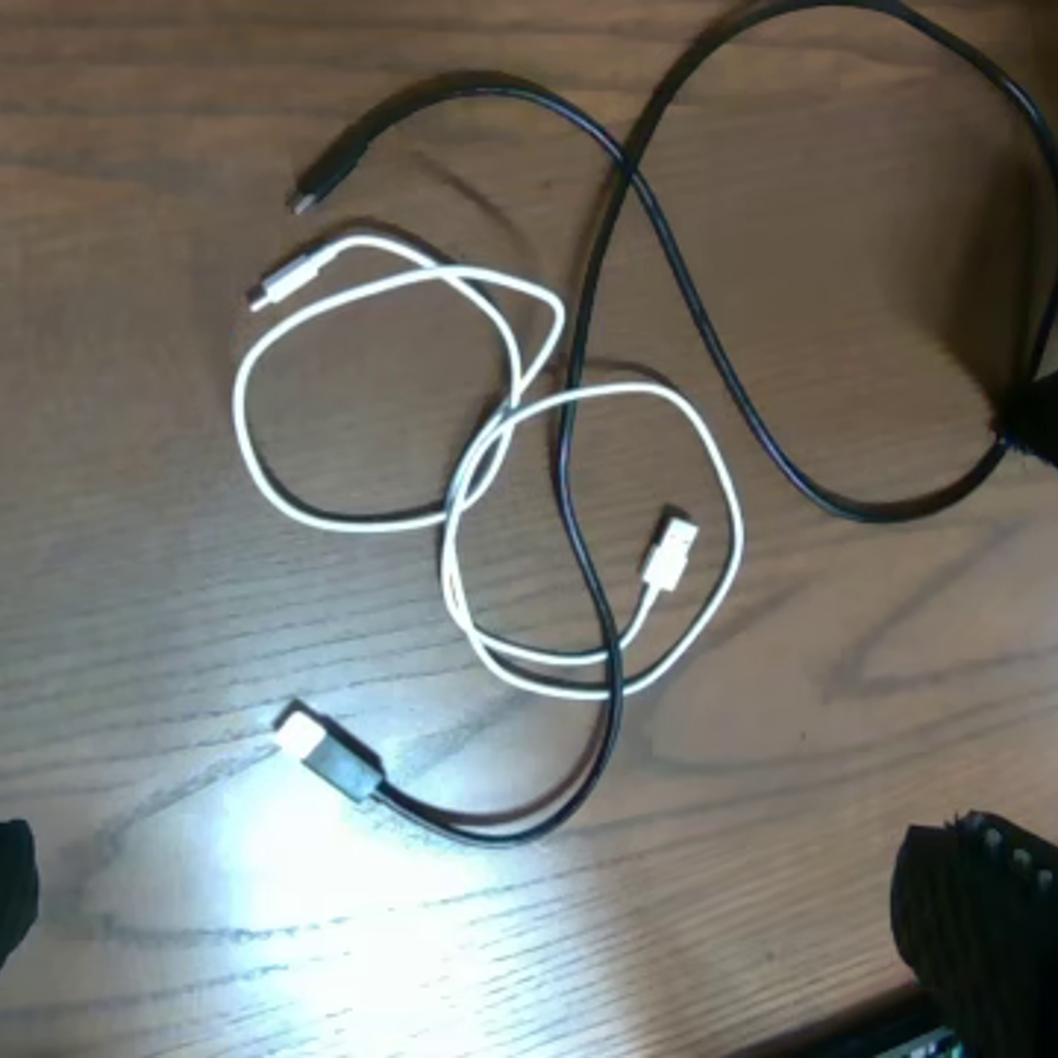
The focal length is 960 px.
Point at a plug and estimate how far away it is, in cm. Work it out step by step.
Pixel: (310, 736)
Edges: (282, 715), (376, 785)
Span in the image = √((376 − 282)² + (785 − 715)²) = 117 px
True span ≈ 4.1 cm
Distance from the camera = focal length × true span ÷ span in the image = 960 × 4.1 ÷ 117 = 33.6 cm
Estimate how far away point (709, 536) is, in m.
0.359
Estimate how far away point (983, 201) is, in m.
0.369
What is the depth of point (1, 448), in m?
0.287
